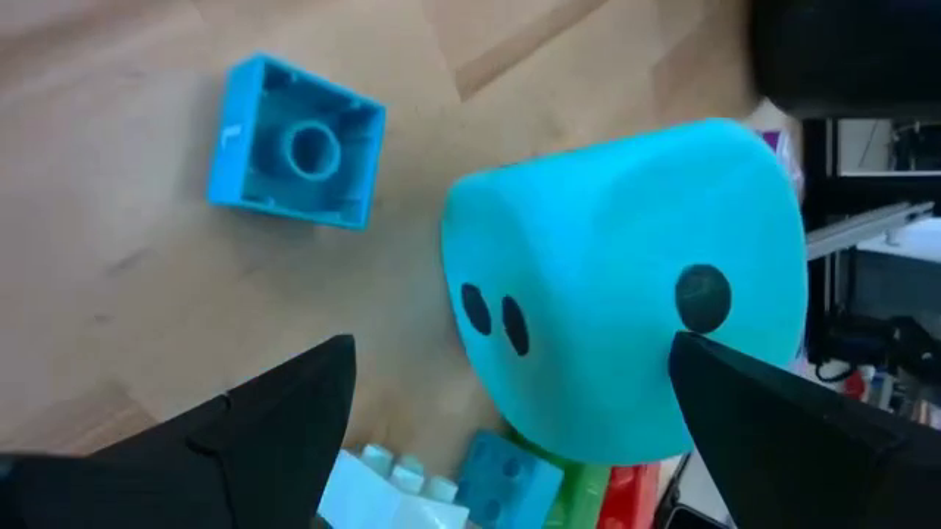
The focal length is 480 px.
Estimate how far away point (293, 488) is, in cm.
7.7
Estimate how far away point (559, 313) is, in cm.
10.6
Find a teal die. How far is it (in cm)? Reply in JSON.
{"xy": [632, 296], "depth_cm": 10.7}
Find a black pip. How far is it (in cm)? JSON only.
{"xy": [705, 299], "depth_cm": 11.4}
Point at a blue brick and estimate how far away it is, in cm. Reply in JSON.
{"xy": [297, 141], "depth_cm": 10.8}
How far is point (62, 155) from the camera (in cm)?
9.3
